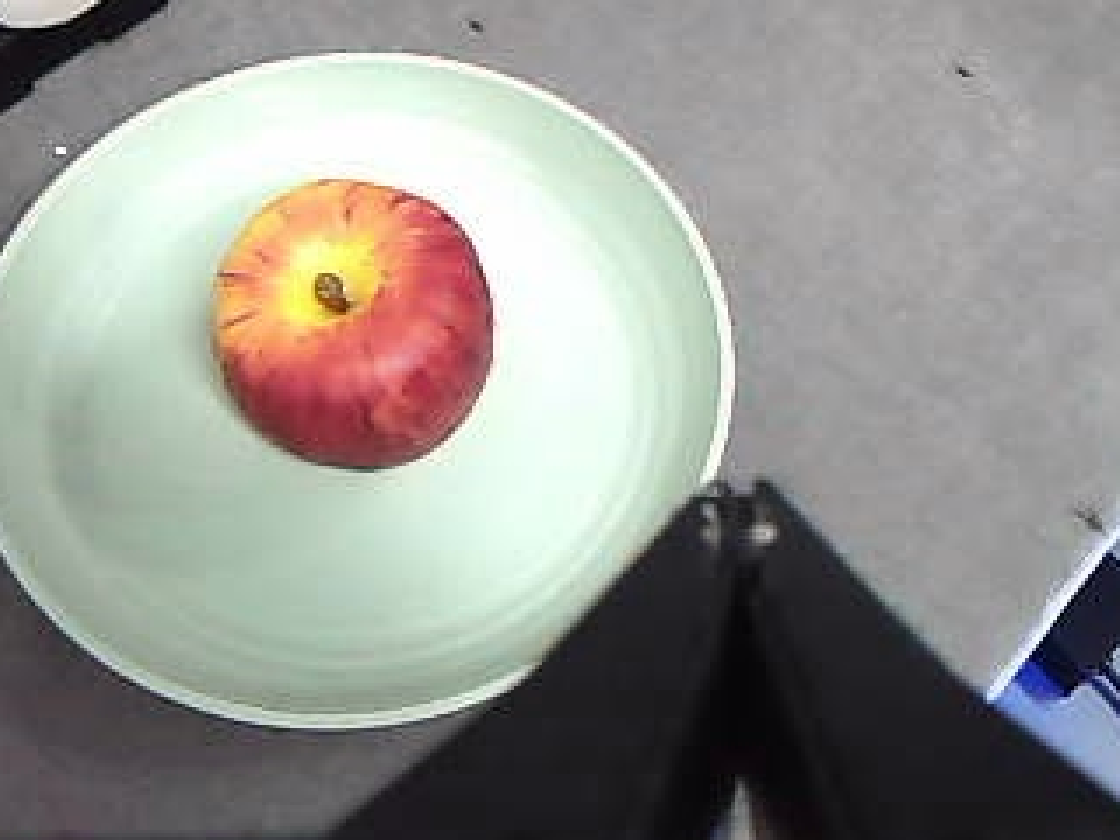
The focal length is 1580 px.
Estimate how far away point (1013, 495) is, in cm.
45.7
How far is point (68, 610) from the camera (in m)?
0.380
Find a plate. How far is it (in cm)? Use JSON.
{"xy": [572, 421], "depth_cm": 44.3}
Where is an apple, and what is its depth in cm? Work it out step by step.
Location: (355, 320)
Edges: (353, 180), (353, 467)
Apparent span = 467 - 180 = 287 px
True span ≈ 7.2 cm
Depth = focal length × true span / apparent span = 1580 × 7.2 / 287 = 39.6 cm
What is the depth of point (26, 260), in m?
0.428
